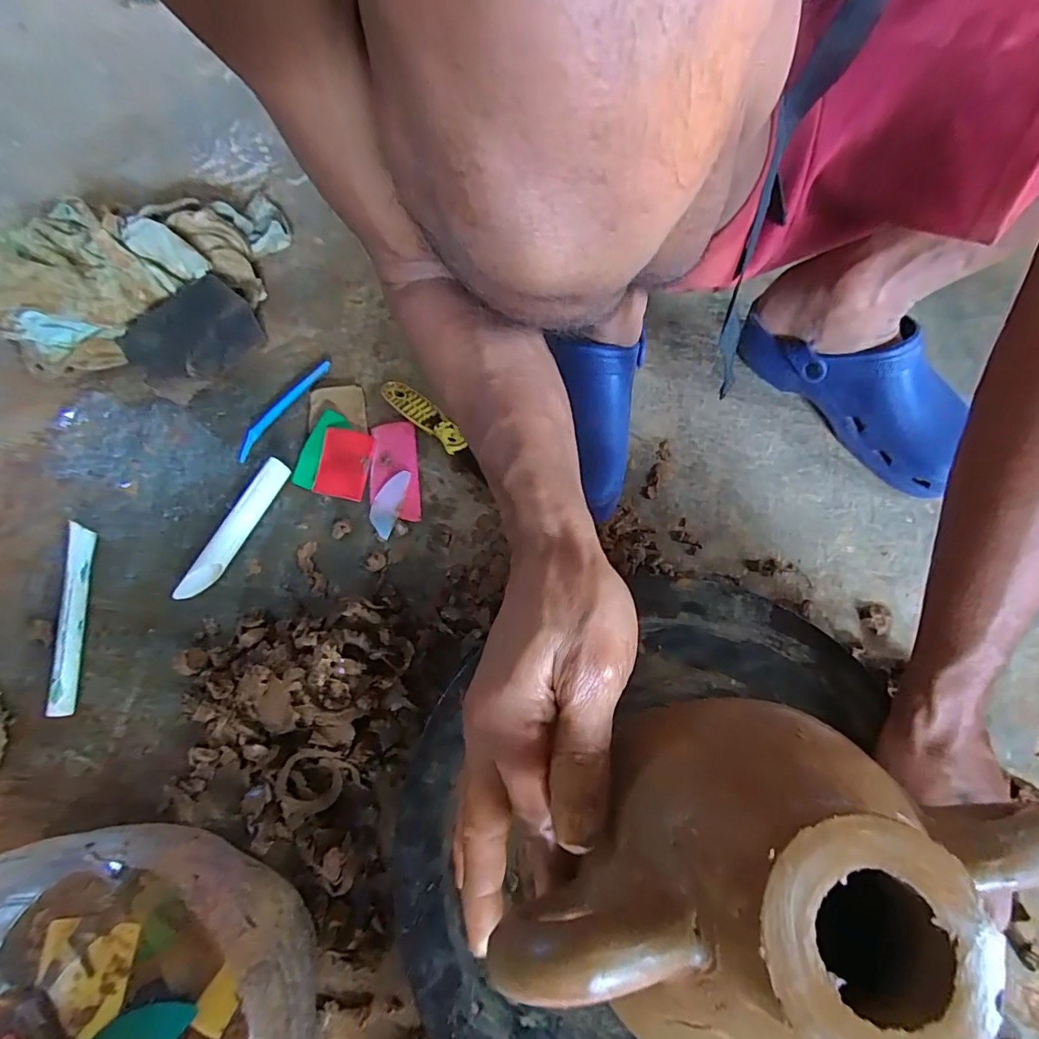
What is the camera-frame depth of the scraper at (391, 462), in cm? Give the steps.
Opposite edges: (398, 420), (405, 522)
Real size across the view ≈ 10.1 cm
Size in the image = √((405 - 398)² + (522 - 420)²) = 102 px
Focal length ≈ 510 px
Depth = focal length × real size / size in the image = 510 × 10.1 / 102 = 50.5 cm
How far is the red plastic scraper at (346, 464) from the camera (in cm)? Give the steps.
Opposite edges: (352, 429), (336, 498)
Real size across the view ≈ 7.1 cm
Size in the image = √((352 - 336)² + (498 - 429)²) = 71 px
Depth = focal length × real size / size in the image = 510 × 7.1 / 71 = 51.0 cm
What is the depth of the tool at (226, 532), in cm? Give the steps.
Opposite edges: (283, 462), (185, 600)
Real size across the view ≈ 15.8 cm
Size in the image = √((283 - 185)² + (600 - 462)²) = 169 px
Depth = focal length × real size / size in the image = 510 × 15.8 / 169 = 47.7 cm
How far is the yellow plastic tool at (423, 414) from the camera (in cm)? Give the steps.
Opposite edges: (384, 383), (466, 449)
Real size across the view ≈ 10.7 cm
Size in the image = √((466 - 384)² + (449 - 383)²) = 105 px
Depth = focal length × real size / size in the image = 510 × 10.7 / 105 = 52.0 cm
